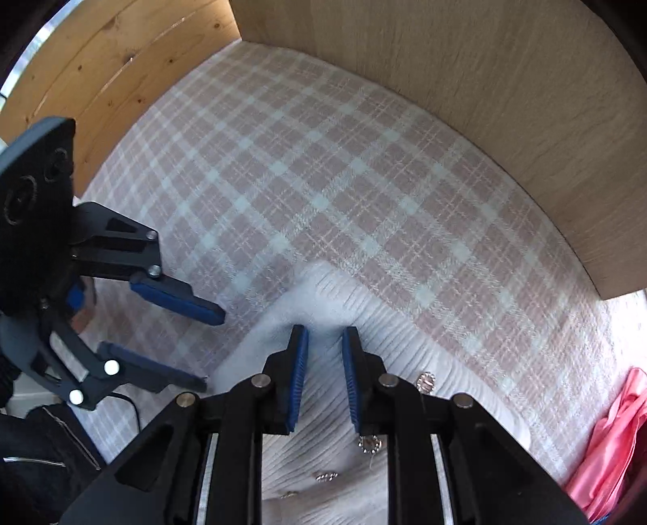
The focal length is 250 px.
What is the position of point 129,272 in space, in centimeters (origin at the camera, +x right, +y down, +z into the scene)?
(-10.1, 0.1, 10.1)

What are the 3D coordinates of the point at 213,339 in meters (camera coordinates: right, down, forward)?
(-0.079, 0.049, 0.161)

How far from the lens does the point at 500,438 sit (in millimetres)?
50

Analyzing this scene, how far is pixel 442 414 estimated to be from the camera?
0.235ft

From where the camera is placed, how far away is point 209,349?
160mm

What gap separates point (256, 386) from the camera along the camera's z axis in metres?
0.084

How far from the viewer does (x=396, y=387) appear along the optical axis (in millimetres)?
83

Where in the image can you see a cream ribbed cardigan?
(404, 335)

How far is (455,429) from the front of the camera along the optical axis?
0.062m

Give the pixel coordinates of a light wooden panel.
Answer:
(485, 101)

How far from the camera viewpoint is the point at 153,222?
197mm

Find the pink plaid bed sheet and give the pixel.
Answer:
(303, 182)

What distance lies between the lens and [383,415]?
73 millimetres
